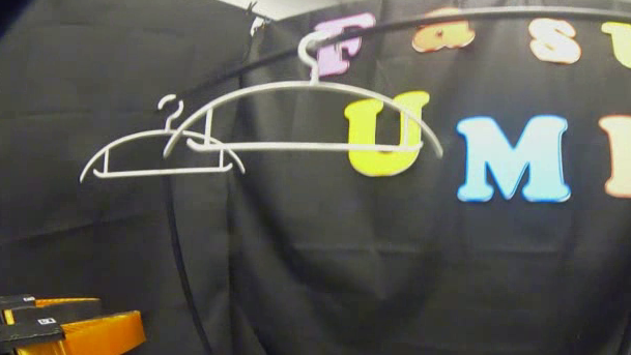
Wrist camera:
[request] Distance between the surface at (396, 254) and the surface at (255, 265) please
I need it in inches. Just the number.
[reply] 21.7
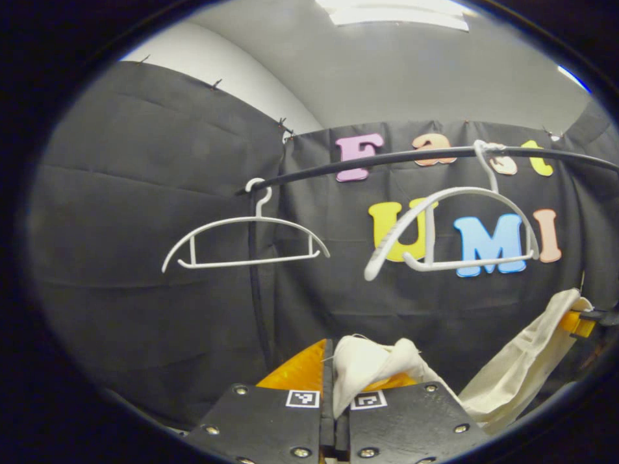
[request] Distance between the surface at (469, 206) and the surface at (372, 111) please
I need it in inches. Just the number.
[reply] 95.6
